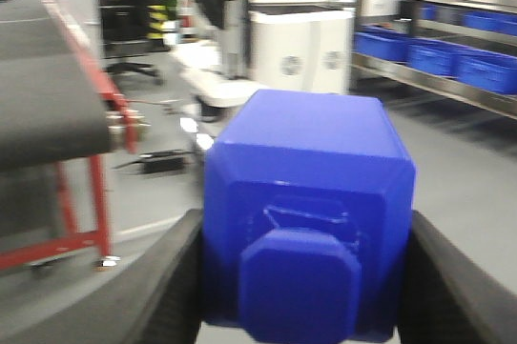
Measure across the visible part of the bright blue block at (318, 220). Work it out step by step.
Actual size ≈ 4.7 cm
Endpoints: (203, 212), (410, 227)
Apparent size = √((410 - 203)² + (227 - 212)²) = 208 px
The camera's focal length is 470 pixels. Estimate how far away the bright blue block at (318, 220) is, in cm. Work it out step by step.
Distance = focal length · actual size / apparent size = 470 · 4.7 / 208 = 10.6 cm
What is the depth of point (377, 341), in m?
0.115
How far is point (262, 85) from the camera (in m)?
2.110
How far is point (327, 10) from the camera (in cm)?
230.8
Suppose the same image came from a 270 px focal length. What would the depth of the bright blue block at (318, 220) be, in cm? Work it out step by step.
Distance = focal length · actual size / apparent size = 270 · 4.7 / 208 = 6.1 cm
